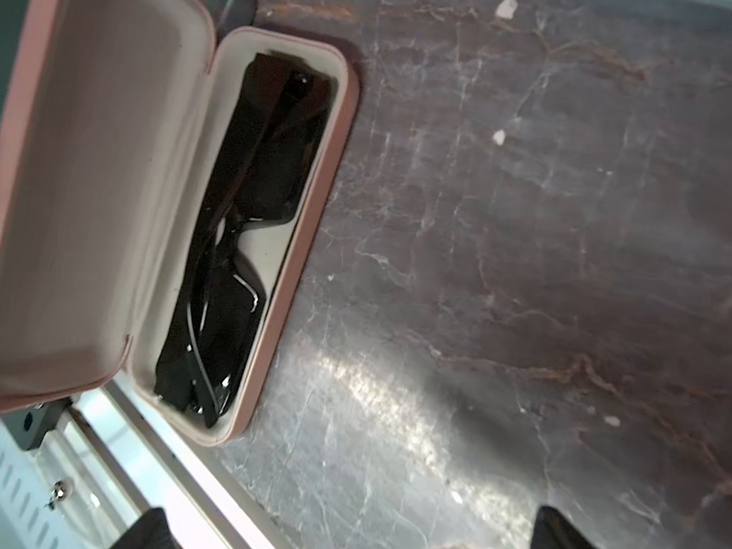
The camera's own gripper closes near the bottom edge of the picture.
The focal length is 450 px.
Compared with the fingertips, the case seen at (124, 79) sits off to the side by 8.8 centimetres to the left.
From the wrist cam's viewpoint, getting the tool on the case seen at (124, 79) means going up.
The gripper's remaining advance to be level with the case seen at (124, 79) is 12.6 centimetres.
